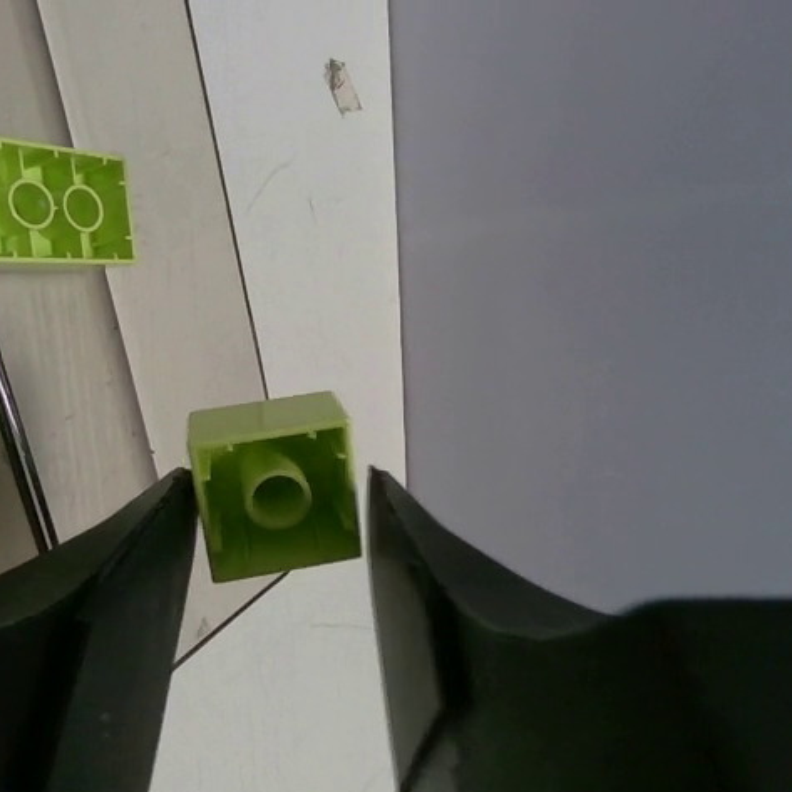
Does the longer lime lego seen at <51, 200> sit sideways between the small lime lego seen at <275, 486> and the image's left edge? Answer: yes
Scanning sideways across the image, starting from which edge, right or left, would the small lime lego seen at <275, 486> turn up sooner? Answer: left
